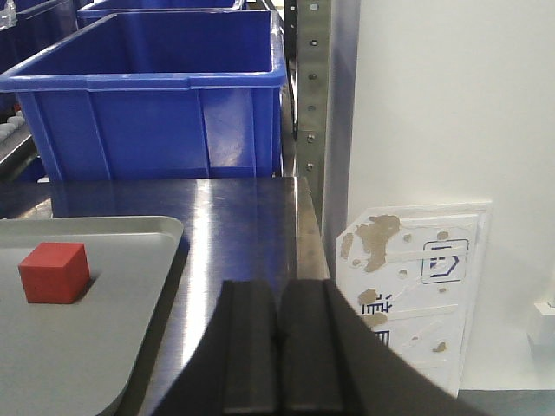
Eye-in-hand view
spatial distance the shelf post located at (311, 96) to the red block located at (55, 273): 46.6 centimeters.
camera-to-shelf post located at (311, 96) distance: 68.2 centimeters.
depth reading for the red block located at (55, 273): 33.5 centimeters.
